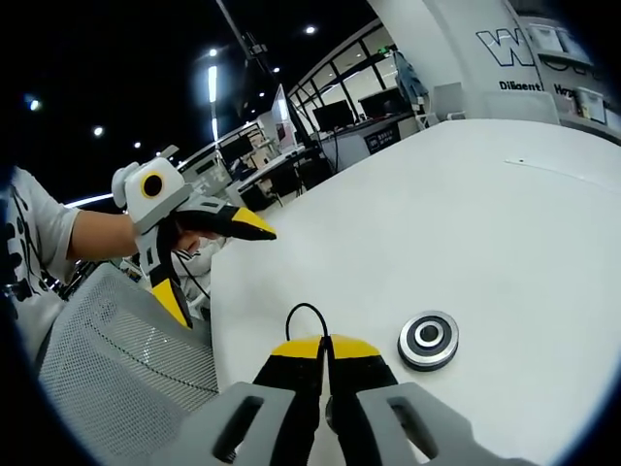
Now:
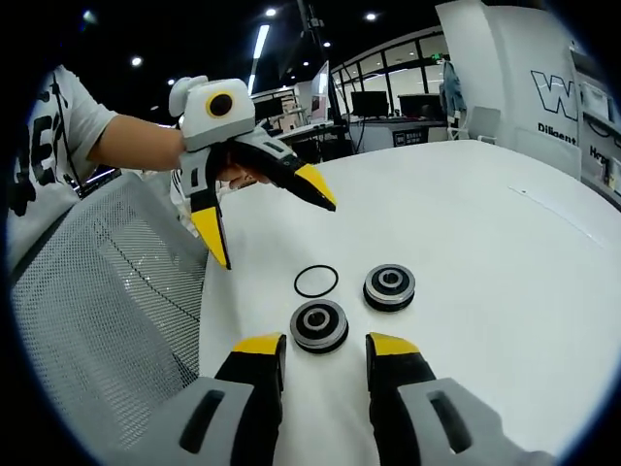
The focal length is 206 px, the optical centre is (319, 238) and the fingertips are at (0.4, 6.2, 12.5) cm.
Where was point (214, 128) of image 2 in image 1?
[155, 207]
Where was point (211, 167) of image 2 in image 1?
[161, 242]
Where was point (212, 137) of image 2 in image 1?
[156, 215]
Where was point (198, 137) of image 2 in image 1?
[145, 219]
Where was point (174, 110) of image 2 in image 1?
[118, 201]
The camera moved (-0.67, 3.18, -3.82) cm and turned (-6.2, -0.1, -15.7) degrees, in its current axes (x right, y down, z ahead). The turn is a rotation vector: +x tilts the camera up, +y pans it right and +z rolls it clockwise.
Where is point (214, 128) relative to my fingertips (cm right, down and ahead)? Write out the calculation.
In image 1: (155, 207)
Lens distortion: too large to triangulate
Estimated depth ≈ 15.7 cm
Right of the camera ≈ -10.0 cm
Down from the camera ≈ -10.4 cm
Offset = (right, down, depth) − fingertips = (-10.0, -10.4, 15.7) − (0.4, 6.2, 12.5) = (-10.4, -16.6, 3.2) cm
Is that point where the fingertips would close? no
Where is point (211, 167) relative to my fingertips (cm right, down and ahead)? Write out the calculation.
In image 1: (161, 242)
Lens distortion: too large to triangulate
Estimated depth ≈ 17.3 cm
Right of the camera ≈ -10.7 cm
Down from the camera ≈ -6.9 cm
Offset = (right, down, depth) − fingertips = (-10.7, -6.9, 17.3) − (0.4, 6.2, 12.5) = (-11.1, -13.1, 4.8) cm
Is that point where the fingertips would close? no
